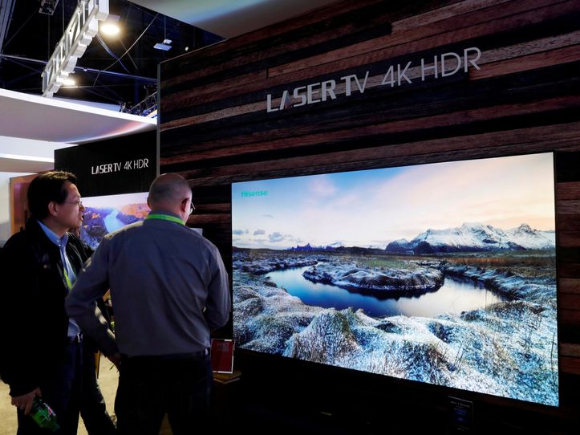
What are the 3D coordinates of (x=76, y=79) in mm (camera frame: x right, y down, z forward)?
(-4244, -2751, 9150)

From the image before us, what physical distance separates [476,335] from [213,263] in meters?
1.22

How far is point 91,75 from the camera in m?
9.11

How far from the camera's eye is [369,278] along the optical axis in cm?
248

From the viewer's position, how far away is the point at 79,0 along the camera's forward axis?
13.8 ft

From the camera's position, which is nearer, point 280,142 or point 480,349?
point 480,349

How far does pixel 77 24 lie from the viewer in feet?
13.9

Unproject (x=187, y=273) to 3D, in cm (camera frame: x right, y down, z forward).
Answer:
(-41, 22, 185)

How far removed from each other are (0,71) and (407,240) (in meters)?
9.69

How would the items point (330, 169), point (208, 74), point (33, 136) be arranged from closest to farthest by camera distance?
point (330, 169) < point (208, 74) < point (33, 136)

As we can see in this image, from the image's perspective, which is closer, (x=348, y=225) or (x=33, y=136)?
(x=348, y=225)

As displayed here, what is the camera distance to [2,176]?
1083 cm

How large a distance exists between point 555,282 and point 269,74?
203 cm

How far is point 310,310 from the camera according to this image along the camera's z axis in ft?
8.87

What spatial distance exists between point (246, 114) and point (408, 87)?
3.73ft

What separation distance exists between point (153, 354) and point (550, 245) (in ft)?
5.60

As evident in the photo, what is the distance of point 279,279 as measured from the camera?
2.86m

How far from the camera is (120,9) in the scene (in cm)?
684

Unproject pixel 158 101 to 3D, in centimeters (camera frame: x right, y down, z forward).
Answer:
(-106, -93, 372)

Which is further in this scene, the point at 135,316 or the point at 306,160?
the point at 306,160

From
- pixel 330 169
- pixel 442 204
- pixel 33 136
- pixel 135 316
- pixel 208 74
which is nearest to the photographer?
pixel 135 316

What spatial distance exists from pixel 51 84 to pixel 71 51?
1072mm

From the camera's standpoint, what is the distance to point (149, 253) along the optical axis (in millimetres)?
1830
